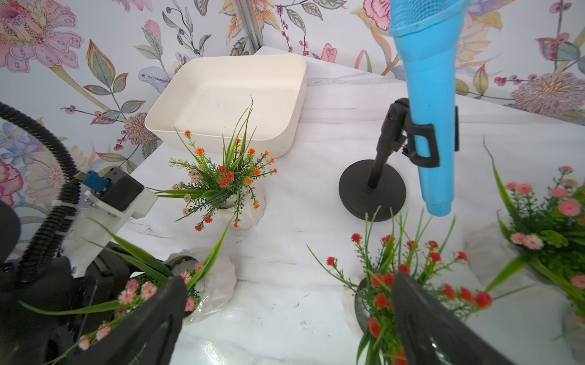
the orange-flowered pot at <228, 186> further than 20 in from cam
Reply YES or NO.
NO.

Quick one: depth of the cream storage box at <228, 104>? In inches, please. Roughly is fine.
Around 23 in.

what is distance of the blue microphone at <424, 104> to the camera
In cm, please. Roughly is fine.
Around 18 cm.

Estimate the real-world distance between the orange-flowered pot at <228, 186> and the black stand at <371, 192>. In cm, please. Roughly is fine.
It's about 24 cm.

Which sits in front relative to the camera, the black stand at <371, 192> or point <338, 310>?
That would be point <338, 310>.

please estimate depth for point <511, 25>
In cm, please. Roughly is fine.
Approximately 34 cm.

